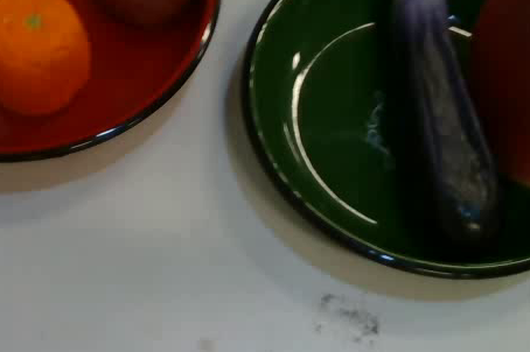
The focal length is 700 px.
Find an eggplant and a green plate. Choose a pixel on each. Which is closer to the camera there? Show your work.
Eggplant: pixel (462, 178), depth ≈ 38.0 cm
Green plate: pixel (329, 131), depth ≈ 43.1 cm
Depths: 38.0 < 43.1
Closer to the camera: eggplant
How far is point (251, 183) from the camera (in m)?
0.420
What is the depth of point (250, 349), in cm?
38.3
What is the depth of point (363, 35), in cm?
45.8
